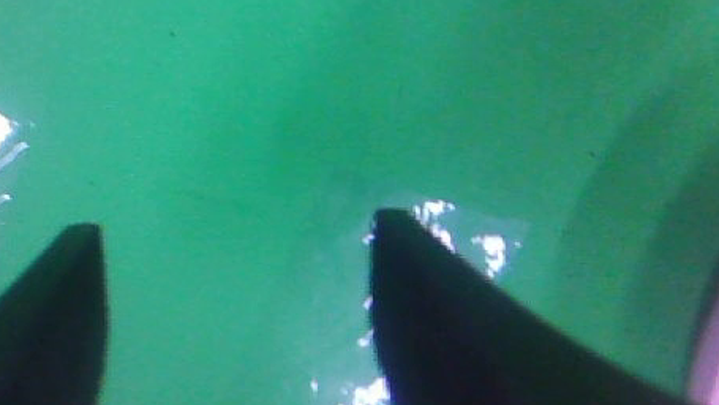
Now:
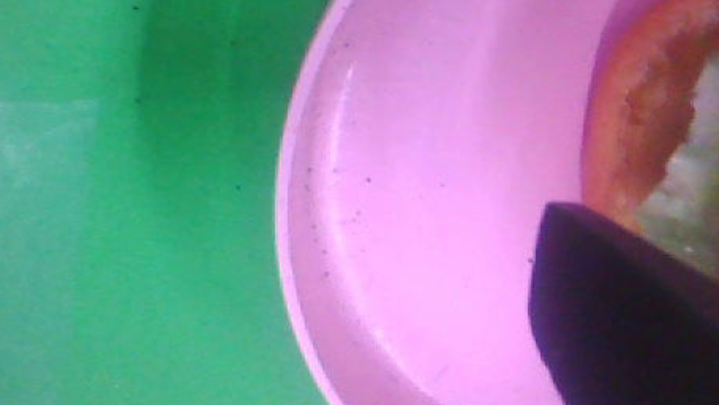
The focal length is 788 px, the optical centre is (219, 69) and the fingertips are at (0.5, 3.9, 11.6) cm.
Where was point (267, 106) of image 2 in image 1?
[676, 270]
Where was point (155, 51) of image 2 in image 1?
[594, 195]
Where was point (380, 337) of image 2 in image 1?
out of view
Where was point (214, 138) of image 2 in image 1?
[620, 284]
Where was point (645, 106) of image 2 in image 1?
out of view
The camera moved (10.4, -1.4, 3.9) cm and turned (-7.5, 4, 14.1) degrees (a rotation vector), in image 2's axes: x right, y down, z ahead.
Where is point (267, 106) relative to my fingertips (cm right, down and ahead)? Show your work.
Match in image 1: (676, 270)
Lens distortion: small
With the camera's turn undone = (676, 270) rotated by (7.5, -4, -14.1) degrees = (620, 55)
Disparity in x = 620 - 267 = 353 px
Pixels from centre = 620 - 219 = 401 px
Depth = (focal length · move right - pixels from centre · move ahead) / disparity = (788 · 10.4 - 401 · 3.9) / 353 = (8195.2 - 1563.9) / 353 = 6631.3 / 353 = 18.8 cm
Right of the camera = (x - centre x) · depth / focal length = (267 - 219) · 18.8 / 788 = 1.1 cm
Down from the camera = (y - centre y) · depth / focal length = (106 - 69) · 18.8 / 788 = 0.9 cm
Offset = (right, down, depth) - fingertips = (1.1, 0.9, 18.8) - (0.5, 3.9, 11.6) = (0.6, -3.0, 7.2) cm
Between the fingers? no
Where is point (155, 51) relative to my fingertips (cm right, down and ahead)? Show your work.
Match in image 1: (594, 195)
Lens distortion: small
With the camera's turn undone = (594, 195) rotated by (7.5, -4, -14.1) degrees = (534, 5)
Disparity in x = 534 - 155 = 379 px
Pixels from centre = 534 - 219 = 315 px
Depth = (focal length · move right - pixels from centre · move ahead) / disparity = (788 · 10.4 - 315 · 3.9) / 379 = (8195.2 - 1228.5) / 379 = 6966.7 / 379 = 18.4 cm
Right of the camera = (x - centre x) · depth / focal length = (155 - 219) · 18.4 / 788 = -1.5 cm
Down from the camera = (y - centre y) · depth / focal length = (51 - 69) · 18.4 / 788 = -0.4 cm
Offset = (right, down, depth) - fingertips = (-1.5, -0.4, 18.4) - (0.5, 3.9, 11.6) = (-2.0, -4.3, 6.8) cm
Between the fingers? no
